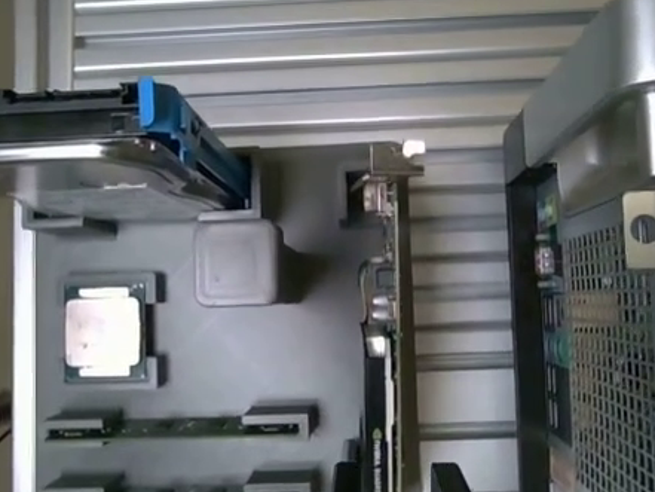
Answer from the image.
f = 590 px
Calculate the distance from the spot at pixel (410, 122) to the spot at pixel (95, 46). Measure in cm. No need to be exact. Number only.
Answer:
20
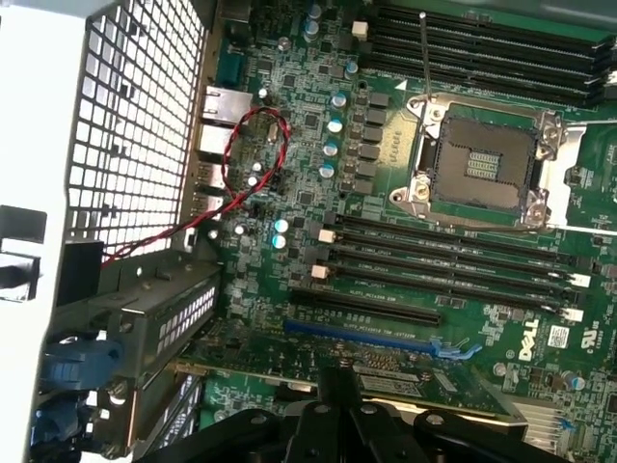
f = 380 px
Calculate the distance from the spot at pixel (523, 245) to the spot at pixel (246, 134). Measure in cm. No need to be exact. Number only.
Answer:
18
